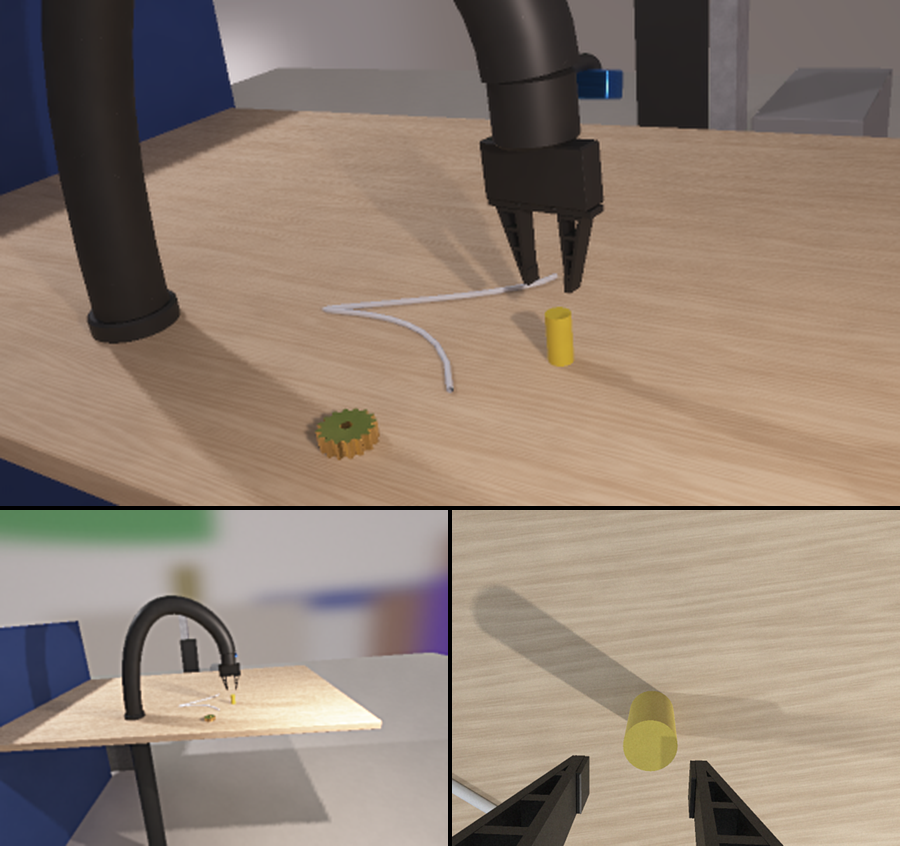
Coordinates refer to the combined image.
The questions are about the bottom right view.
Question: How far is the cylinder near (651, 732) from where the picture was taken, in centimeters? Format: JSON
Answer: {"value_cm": 17}

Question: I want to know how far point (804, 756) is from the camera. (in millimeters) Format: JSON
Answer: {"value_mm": 225}

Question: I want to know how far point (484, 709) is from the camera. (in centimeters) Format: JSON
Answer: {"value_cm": 21}

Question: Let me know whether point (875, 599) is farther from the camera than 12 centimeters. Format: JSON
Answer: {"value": true}

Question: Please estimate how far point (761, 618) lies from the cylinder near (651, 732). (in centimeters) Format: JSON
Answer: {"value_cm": 8}

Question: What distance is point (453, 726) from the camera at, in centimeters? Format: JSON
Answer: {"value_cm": 21}

